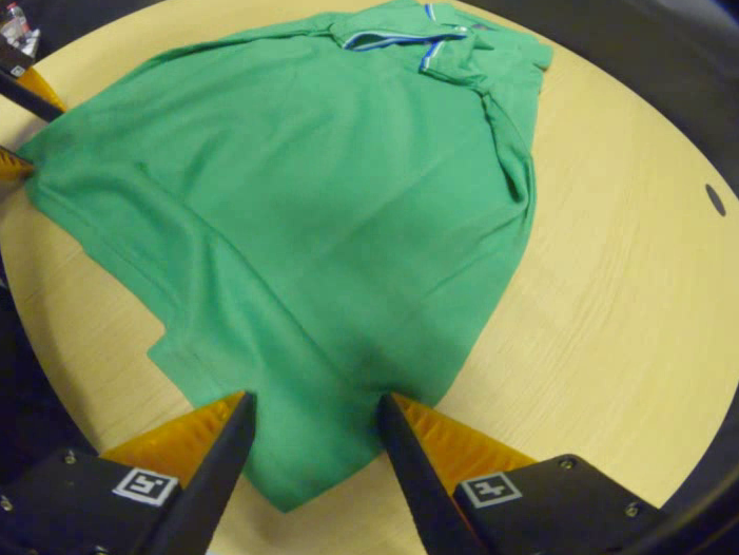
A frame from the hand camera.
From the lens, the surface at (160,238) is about 158 mm away.
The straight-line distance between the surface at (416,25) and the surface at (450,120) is 219 mm.
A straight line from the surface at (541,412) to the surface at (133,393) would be 206 mm long.
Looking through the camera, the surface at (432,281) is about 165 mm away.
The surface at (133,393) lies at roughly 129 mm from the camera.
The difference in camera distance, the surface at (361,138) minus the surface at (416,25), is -92 mm.
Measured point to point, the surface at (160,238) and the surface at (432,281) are 147 mm apart.
